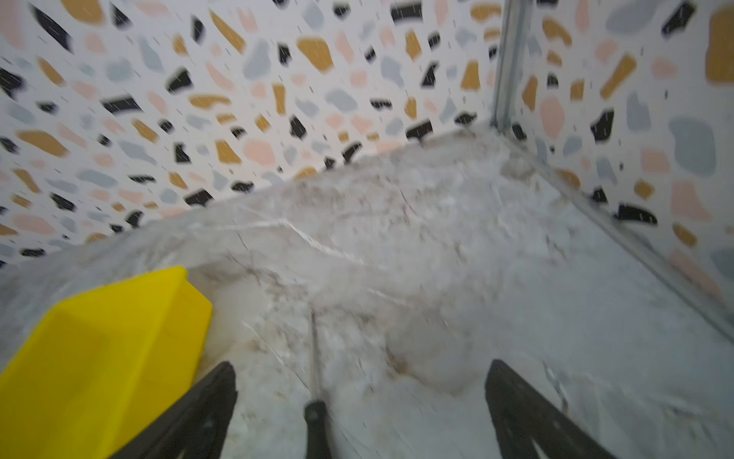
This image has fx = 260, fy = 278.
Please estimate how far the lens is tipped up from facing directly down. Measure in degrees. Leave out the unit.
46

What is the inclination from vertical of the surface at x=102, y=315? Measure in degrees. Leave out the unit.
10

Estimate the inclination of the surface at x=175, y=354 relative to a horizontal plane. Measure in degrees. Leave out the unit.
84

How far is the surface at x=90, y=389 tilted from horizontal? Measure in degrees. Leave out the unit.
1

